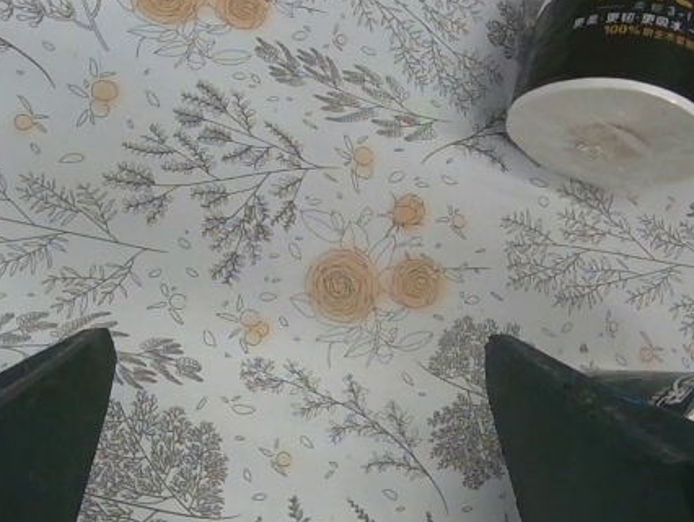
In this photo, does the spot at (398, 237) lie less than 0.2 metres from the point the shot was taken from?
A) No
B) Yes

A)

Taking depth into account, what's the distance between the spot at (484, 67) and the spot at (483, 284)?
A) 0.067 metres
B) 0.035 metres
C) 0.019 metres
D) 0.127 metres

D)

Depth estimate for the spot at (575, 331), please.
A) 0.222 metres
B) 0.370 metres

B)

